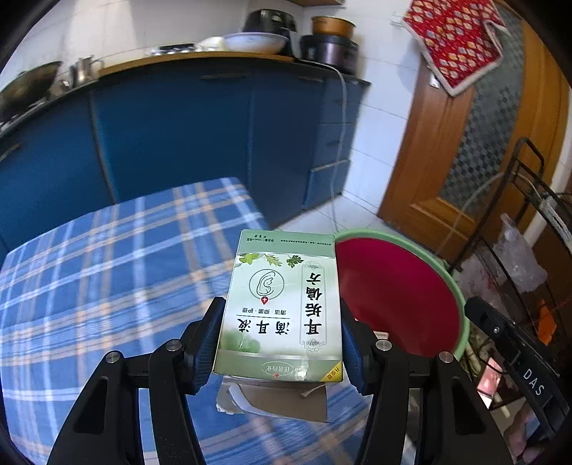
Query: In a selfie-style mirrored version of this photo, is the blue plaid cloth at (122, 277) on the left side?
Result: no
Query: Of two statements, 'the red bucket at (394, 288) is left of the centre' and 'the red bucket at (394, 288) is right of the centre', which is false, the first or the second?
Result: the first
